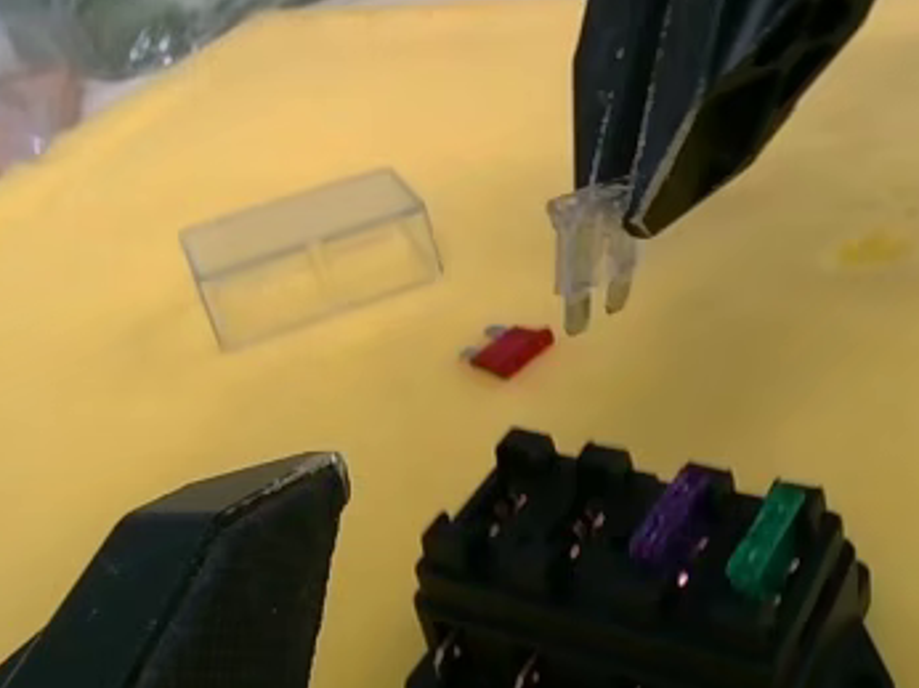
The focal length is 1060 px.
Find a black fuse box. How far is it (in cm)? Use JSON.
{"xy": [644, 638], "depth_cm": 14.8}
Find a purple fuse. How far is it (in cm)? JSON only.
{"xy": [675, 519], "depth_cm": 15.5}
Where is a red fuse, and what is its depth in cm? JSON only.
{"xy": [513, 349], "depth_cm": 26.1}
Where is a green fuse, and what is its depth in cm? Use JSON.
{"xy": [771, 540], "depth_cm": 14.9}
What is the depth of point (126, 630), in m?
0.065
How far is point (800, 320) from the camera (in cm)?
25.5
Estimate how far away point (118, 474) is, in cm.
25.3
